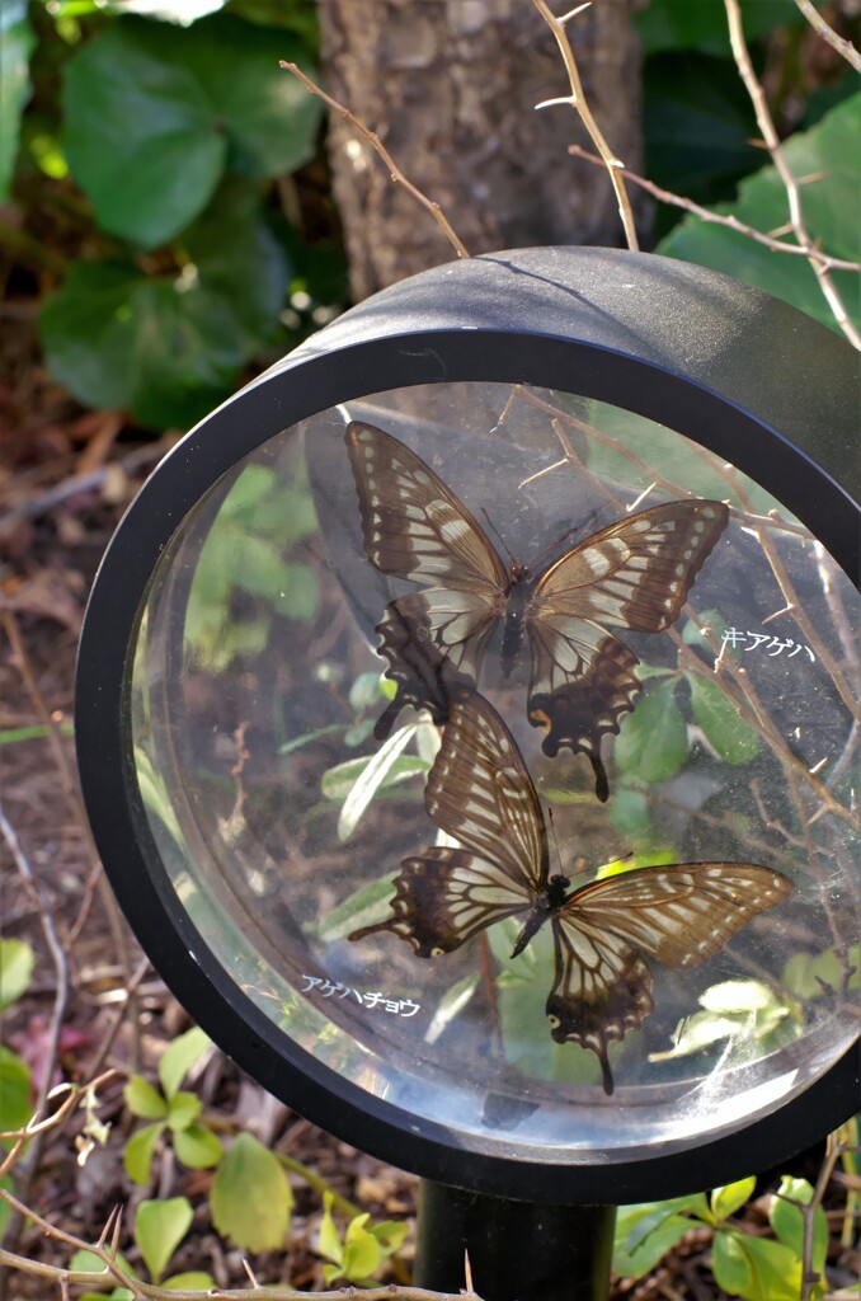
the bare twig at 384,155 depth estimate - 0.472 metres
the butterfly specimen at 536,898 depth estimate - 0.432 metres
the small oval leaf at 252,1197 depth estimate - 0.552 metres
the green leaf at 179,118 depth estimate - 0.902 metres
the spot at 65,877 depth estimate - 0.786 metres
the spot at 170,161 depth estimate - 0.897 metres
